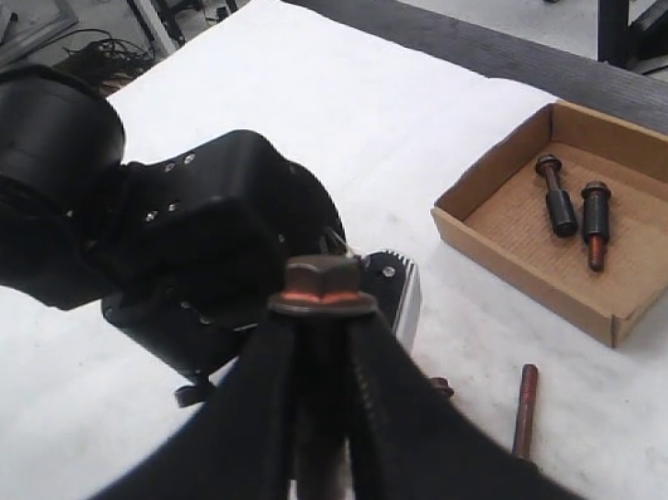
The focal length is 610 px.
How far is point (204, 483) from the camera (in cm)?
6.4
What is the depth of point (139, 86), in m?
0.823
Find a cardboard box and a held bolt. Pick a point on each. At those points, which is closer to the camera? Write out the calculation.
Cardboard box: pixel (518, 270), depth ≈ 43.0 cm
Held bolt: pixel (321, 283), depth ≈ 10.7 cm
Comparison: 10.7 < 43.0
Closer: held bolt
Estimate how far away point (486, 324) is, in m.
0.442
